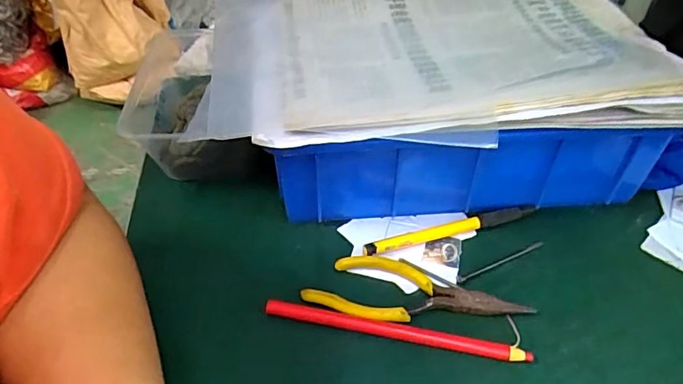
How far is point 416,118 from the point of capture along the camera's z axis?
299mm

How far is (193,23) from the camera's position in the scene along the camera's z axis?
7.159 ft

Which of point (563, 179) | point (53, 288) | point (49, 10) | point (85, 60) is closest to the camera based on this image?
point (53, 288)

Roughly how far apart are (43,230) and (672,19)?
1.323 feet

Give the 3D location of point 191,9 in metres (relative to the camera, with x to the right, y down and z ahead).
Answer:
(-0.665, -0.813, 2.182)

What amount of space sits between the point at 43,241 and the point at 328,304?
16.4 cm

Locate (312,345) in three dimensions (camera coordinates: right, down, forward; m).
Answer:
(-0.018, 0.094, 0.298)

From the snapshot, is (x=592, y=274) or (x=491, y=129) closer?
(x=491, y=129)

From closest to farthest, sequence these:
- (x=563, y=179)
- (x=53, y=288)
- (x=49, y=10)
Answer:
(x=53, y=288) < (x=563, y=179) < (x=49, y=10)

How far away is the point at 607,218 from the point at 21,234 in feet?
1.21

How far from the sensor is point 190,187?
406 millimetres

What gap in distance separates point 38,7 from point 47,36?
0.407 ft

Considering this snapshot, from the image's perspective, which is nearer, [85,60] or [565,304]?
[565,304]

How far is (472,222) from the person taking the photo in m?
0.35

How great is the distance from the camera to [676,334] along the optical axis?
0.31m

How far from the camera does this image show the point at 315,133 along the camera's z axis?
29.5 cm

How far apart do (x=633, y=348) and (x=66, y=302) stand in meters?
0.32

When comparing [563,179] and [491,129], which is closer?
[491,129]

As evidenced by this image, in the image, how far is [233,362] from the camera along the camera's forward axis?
0.29m

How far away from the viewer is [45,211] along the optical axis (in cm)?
22.6

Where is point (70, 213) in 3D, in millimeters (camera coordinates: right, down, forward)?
(-139, 11, 251)

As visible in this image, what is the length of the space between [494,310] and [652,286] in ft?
0.38

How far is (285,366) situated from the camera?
0.29 meters
